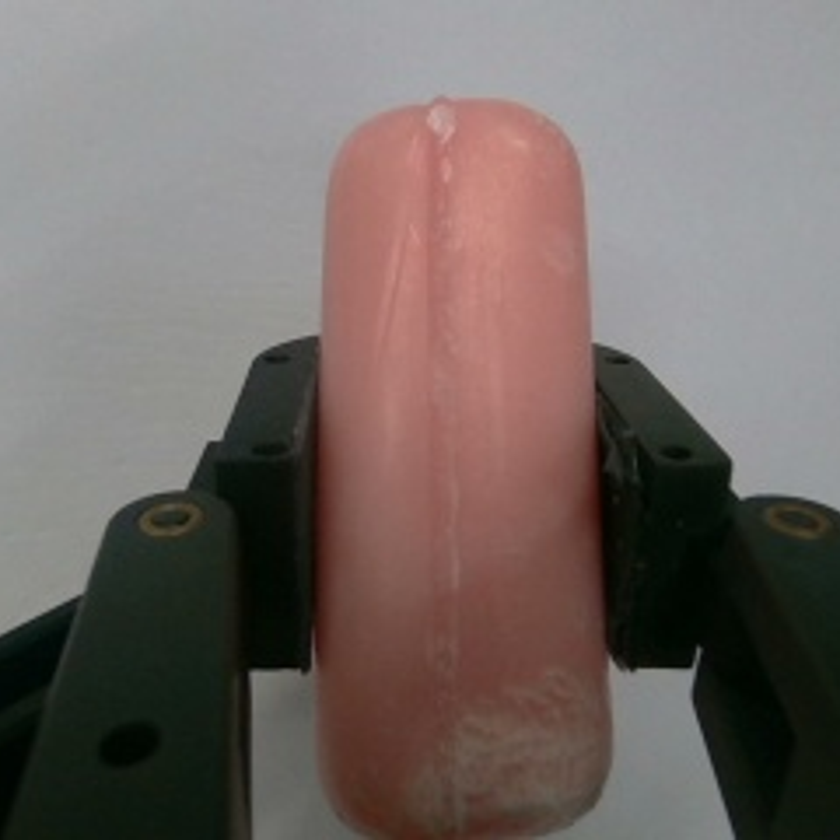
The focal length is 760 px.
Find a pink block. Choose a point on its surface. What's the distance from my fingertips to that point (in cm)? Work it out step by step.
Where the fingertips would meet: pixel (425, 387), depth: about 10.8 cm
Pink block: pixel (460, 659), depth: about 7.6 cm
Ahead = object depth - fingertip depth = 7.6 - 10.8 = -3.2 cm
Right of the fingertips: about 0.2 cm
Down from the fingertips: about 2.9 cm
Distance = sqrt(ahead^2 + right^2 + down^2) = sqrt((-3.2)^2 + 0.2^2 + 2.9^2) = 4.3 cm
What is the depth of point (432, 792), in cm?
7.5
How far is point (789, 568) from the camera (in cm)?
6.8
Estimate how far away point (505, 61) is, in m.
0.171
